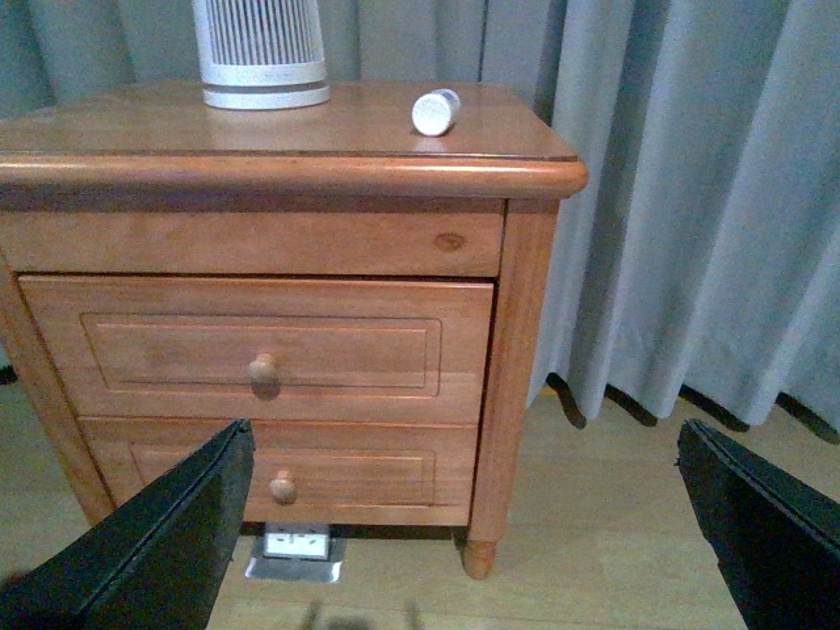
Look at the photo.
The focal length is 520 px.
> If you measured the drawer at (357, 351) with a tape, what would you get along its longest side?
Approx. 37.4 cm
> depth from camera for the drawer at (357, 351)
Approx. 44.3 cm
